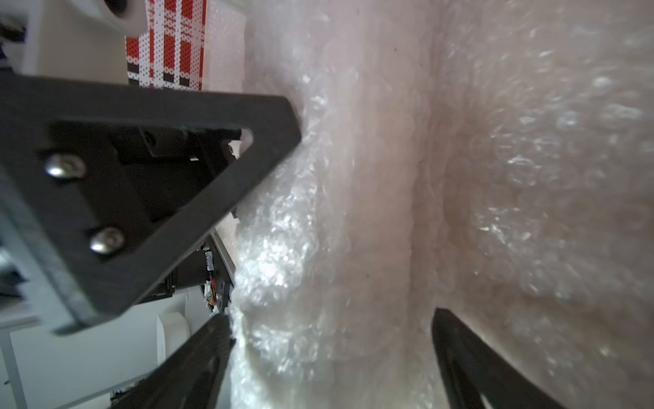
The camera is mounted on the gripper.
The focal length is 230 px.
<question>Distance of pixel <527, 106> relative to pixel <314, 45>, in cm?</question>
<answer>8.3</answer>
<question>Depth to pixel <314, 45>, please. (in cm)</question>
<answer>7.5</answer>
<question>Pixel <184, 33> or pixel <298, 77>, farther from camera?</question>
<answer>pixel <184, 33></answer>
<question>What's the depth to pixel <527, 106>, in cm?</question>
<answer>8.8</answer>
